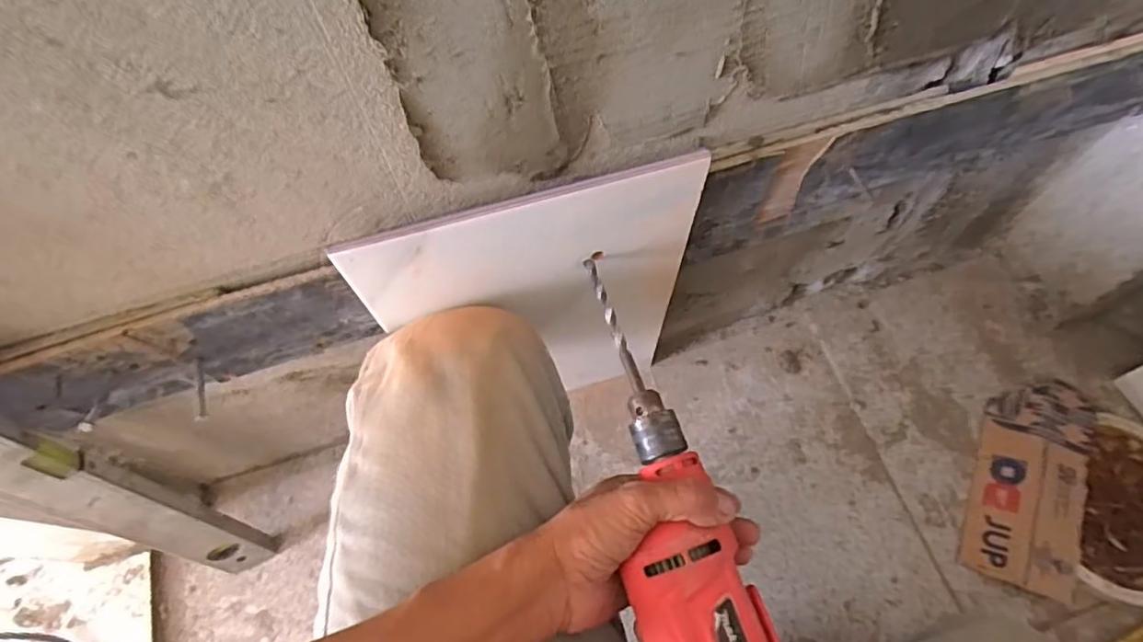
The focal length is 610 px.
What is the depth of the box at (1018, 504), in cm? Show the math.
Edge pixels: (1050, 379), (1025, 590)
True span ≈ 23.4 cm
Span in pixels = √((1050 - 1025)² + (590 - 379)²) = 212 px
Distance = focal length · true span / span in pixels = 610 · 23.4 / 212 = 67.3 cm
